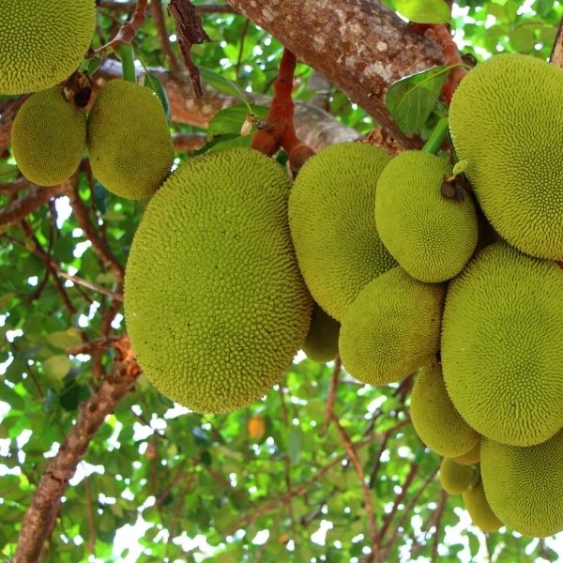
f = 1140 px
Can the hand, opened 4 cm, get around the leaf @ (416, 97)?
no
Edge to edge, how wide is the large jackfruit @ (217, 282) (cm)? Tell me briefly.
The large jackfruit @ (217, 282) is approximately 27.5 cm in width.
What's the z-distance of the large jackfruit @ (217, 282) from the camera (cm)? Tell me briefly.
The large jackfruit @ (217, 282) sits 171.4 cm from the camera.
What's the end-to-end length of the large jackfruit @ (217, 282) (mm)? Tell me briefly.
The longest visible dimension of the large jackfruit @ (217, 282) is 399 mm.
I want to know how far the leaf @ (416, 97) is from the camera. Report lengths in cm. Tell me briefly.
The estimated depth of the leaf @ (416, 97) from the camera is 178.8 cm.
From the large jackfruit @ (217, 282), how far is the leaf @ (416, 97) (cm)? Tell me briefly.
The distance separating the large jackfruit @ (217, 282) and the leaf @ (416, 97) is roughly 43.1 cm.
